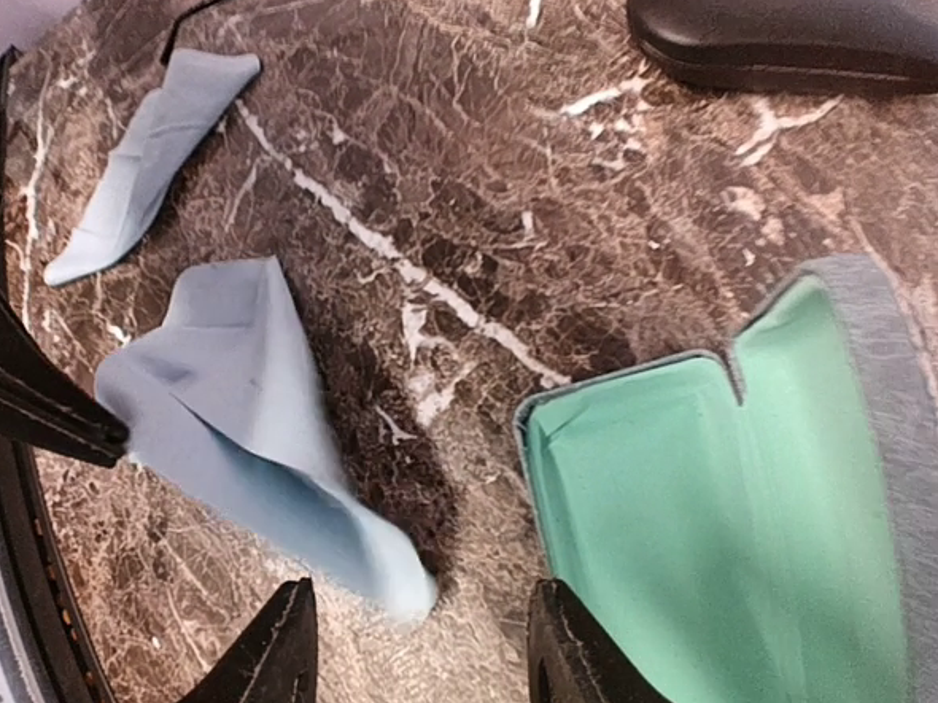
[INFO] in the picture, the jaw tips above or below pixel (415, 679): Above.
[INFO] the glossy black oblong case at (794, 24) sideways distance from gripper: 13.8 centimeters right.
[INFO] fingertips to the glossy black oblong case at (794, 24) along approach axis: 12.1 centimeters.
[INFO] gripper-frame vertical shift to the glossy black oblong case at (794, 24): 12.6 centimeters up.
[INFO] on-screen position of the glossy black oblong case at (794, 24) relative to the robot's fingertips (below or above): Above.
